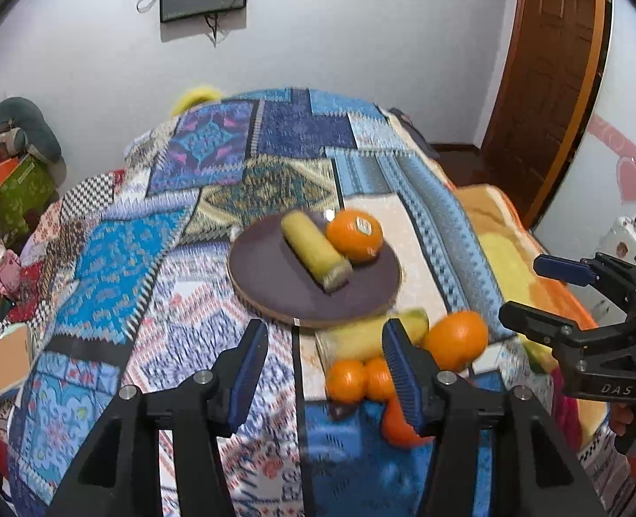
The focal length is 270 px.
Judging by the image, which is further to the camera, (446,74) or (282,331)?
(446,74)

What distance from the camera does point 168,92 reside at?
0.978 m

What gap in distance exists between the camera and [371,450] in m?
0.163

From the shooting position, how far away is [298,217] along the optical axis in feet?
1.055

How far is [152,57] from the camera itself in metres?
0.808

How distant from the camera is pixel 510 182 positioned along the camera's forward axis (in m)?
1.629

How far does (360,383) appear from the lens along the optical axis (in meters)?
0.183

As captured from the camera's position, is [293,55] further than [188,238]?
Yes

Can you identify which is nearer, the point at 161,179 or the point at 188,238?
the point at 188,238

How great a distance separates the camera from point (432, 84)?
4.644ft

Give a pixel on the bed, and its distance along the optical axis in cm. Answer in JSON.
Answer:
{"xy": [282, 149], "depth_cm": 47.0}

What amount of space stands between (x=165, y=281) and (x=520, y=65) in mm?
2356

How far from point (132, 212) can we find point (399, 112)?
158.5 centimetres

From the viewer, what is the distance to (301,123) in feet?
1.741

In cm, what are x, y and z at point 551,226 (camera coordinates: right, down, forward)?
(114.4, -15.9, 95.0)

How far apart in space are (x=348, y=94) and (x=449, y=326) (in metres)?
1.515

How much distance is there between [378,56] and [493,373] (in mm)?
1608

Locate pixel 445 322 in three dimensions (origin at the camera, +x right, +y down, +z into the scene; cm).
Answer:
(10.9, 5.5, 20.9)
